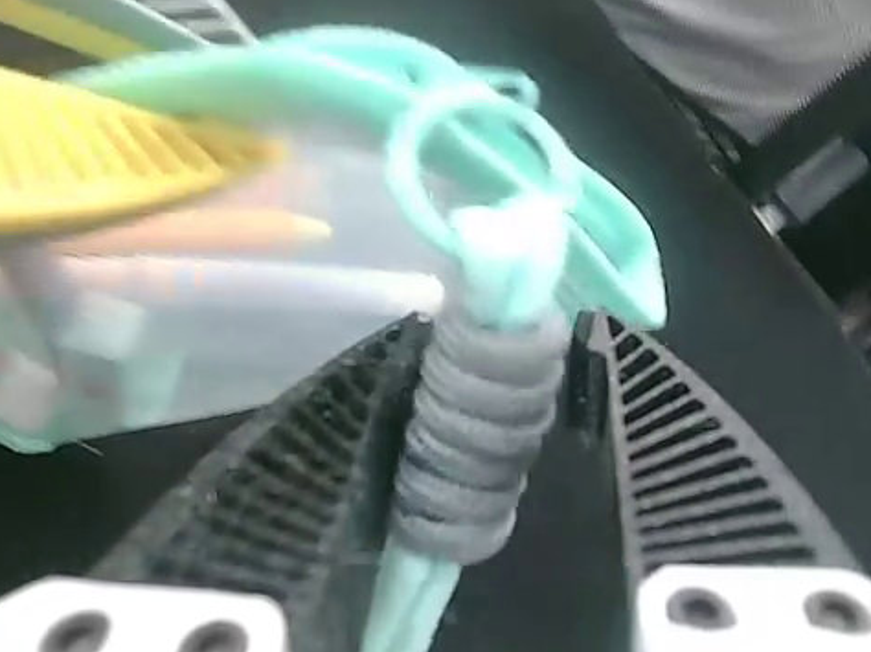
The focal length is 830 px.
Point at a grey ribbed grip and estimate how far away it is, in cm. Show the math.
Location: (487, 392)
Edge pixels: (450, 559), (500, 331)
Size in the image = sqrt((500 - 450)^2 + (559 - 331)^2) = 233 px
Actual size ≈ 3.4 cm
Distance = focal length * actual size / size in the image = 830 * 3.4 / 233 = 12.1 cm
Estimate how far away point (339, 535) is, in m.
0.094
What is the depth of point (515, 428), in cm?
11.9
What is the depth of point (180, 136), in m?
0.125
